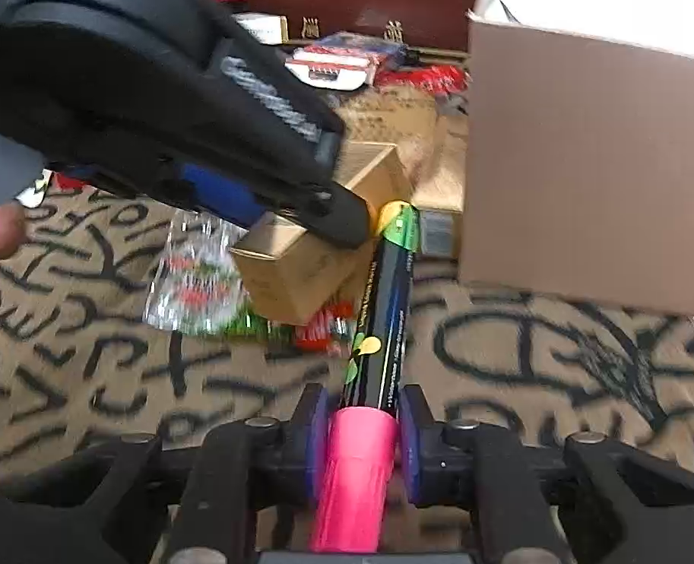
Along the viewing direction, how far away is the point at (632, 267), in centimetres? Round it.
21 centimetres.
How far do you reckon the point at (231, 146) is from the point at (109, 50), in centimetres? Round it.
3 centimetres.
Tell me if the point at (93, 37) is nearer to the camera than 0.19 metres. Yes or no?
Yes.
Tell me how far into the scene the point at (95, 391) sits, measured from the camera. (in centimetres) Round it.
21 centimetres.
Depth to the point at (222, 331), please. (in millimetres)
223 millimetres.
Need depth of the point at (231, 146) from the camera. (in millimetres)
110 millimetres.
